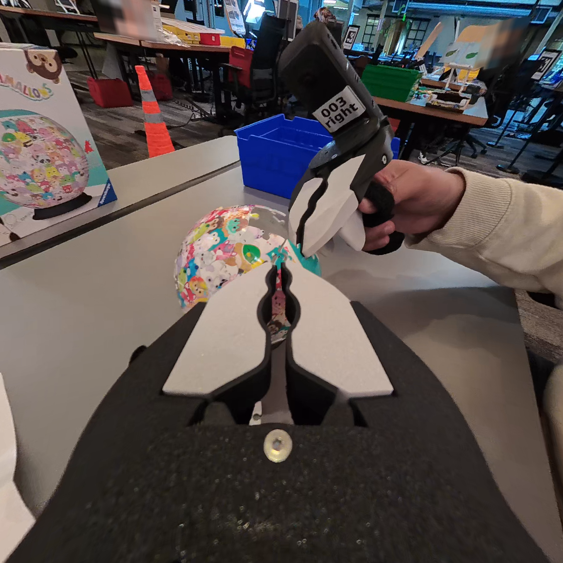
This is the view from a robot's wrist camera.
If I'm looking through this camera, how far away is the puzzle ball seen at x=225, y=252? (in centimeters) 15.8 cm
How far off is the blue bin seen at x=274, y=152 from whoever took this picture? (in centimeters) 42.2 cm
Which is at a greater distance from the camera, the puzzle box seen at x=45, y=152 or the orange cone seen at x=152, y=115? the orange cone
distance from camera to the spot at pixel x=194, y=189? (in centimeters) 47.4 cm
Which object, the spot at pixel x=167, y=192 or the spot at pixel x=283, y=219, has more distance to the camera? the spot at pixel x=167, y=192
